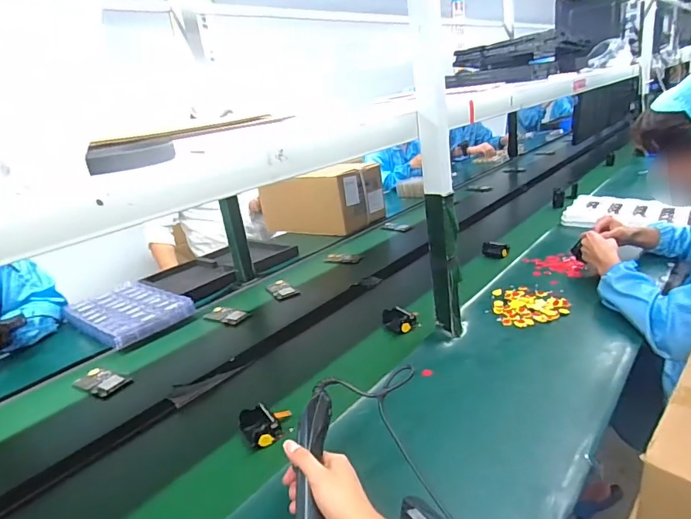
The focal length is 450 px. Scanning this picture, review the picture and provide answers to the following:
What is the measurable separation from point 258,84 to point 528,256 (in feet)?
3.518

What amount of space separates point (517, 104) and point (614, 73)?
1.410 metres

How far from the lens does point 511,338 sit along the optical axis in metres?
0.896

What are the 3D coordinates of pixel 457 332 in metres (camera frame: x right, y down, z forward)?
(0.235, 0.152, 0.922)

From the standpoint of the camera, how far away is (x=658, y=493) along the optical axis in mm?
527

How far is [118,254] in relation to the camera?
70.95 inches

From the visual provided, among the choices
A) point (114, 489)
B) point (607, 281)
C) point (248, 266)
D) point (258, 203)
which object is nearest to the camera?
point (114, 489)

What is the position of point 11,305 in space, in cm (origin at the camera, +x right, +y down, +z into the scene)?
(-87.8, 12.2, 125.5)

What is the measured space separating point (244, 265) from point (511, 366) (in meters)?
0.818

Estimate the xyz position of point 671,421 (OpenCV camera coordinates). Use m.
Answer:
(0.431, 0.214, 0.566)

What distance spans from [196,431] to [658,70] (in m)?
2.733

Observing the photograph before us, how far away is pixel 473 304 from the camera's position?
102.3 centimetres

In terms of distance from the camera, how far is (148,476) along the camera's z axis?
0.800 metres

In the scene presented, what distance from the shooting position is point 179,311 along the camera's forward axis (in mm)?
1188

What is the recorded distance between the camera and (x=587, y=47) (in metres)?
2.027

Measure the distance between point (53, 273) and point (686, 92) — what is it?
1.946 m

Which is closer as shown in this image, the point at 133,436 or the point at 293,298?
the point at 133,436

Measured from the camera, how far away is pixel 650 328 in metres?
0.830

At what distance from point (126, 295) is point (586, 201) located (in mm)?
1583

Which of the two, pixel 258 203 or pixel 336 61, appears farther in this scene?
pixel 258 203

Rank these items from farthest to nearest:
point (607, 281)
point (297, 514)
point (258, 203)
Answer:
point (258, 203)
point (607, 281)
point (297, 514)

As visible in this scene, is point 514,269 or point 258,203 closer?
point 514,269

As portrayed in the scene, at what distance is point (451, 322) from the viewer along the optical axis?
91.5 centimetres
